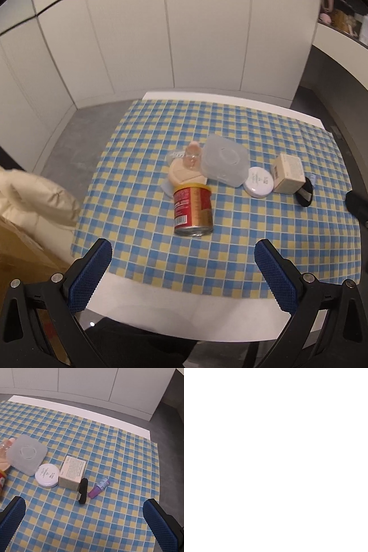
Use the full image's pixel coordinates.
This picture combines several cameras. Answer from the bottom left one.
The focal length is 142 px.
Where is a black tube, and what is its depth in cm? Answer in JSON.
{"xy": [83, 488], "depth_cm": 26.0}
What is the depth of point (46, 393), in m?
1.211
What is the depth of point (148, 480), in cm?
34.4
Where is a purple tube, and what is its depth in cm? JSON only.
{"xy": [98, 488], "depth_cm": 30.0}
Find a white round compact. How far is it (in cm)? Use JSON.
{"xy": [47, 475], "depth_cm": 30.1}
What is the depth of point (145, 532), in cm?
26.5
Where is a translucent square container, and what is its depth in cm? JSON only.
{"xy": [27, 454], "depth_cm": 30.2}
